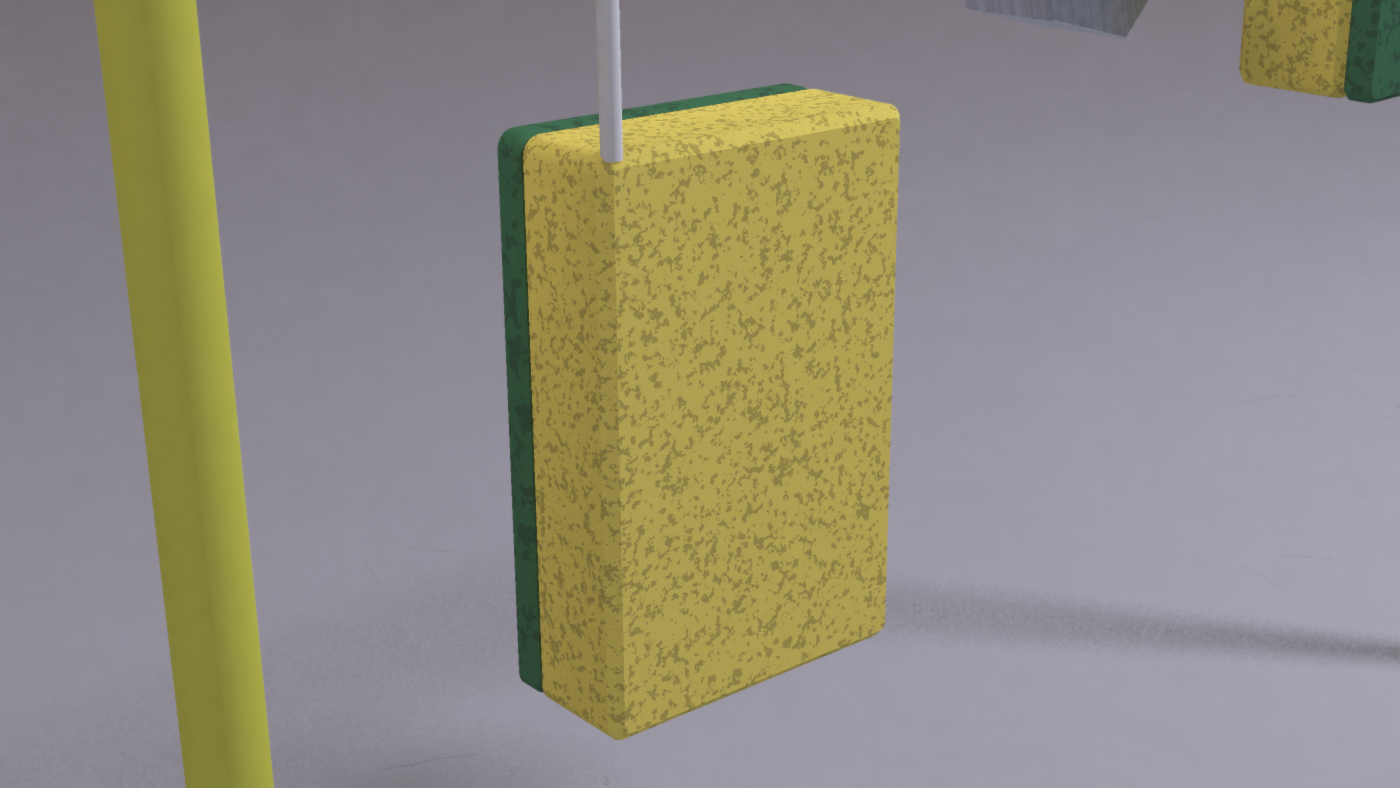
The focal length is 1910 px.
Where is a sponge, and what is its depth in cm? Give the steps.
Location: (698, 394)
Edge pixels: (696, 97), (721, 698)
Apparent span = √((721 - 696)² + (698 - 97)²) = 602 px
Actual span ≈ 10.1 cm
Depth = focal length · actual span / apparent span = 1910 · 10.1 / 602 = 32.0 cm
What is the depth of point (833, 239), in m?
0.312
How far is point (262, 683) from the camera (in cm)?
25.8
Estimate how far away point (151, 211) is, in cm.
23.0
